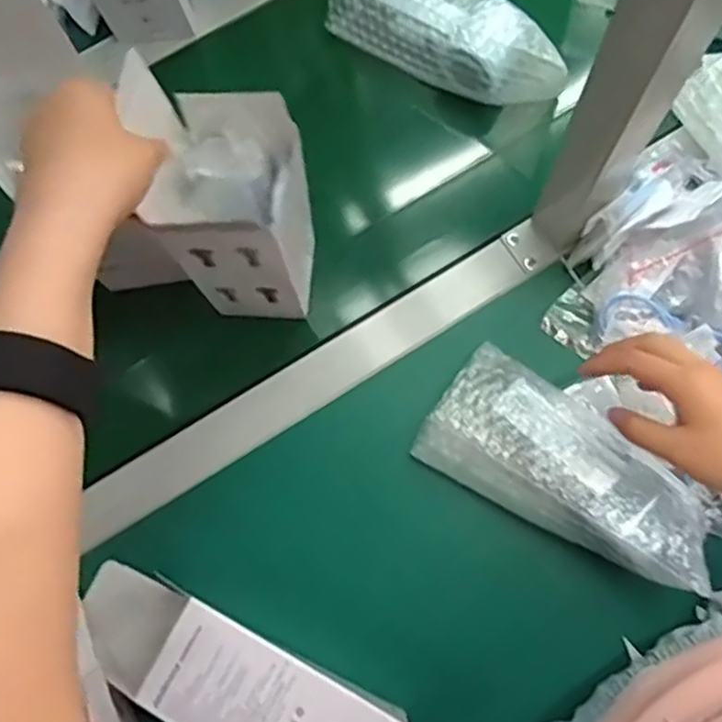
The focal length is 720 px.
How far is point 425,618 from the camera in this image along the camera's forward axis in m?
0.568

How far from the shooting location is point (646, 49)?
13.68 inches

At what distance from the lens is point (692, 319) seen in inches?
21.03

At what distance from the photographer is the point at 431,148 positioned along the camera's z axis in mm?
889

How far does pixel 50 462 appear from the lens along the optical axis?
26.6 centimetres

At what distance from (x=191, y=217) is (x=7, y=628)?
0.805 feet

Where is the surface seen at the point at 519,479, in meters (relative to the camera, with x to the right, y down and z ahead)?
(0.111, 0.082, 0.496)

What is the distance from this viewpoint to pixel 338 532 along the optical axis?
0.589m

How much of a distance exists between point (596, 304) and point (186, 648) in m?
0.387

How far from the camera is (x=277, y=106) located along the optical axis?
1.401 ft

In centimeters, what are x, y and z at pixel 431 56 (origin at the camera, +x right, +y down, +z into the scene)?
(6.0, -25.7, 59.7)

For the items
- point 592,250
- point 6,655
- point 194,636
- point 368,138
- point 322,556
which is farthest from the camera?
point 368,138

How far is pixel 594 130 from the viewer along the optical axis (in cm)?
42.2

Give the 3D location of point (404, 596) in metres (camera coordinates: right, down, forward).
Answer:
(0.035, 0.188, 0.575)

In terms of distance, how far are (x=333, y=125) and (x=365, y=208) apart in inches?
4.97

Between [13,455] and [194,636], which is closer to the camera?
[13,455]

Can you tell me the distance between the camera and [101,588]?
0.568 m

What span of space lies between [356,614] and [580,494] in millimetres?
207

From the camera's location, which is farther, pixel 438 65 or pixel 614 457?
pixel 438 65

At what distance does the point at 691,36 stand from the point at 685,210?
0.211m

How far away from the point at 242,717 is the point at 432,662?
0.166 m

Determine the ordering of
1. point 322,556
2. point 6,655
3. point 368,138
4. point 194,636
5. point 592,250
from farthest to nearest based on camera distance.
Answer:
point 368,138 → point 322,556 → point 592,250 → point 194,636 → point 6,655

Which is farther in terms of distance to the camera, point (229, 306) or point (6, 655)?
point (229, 306)
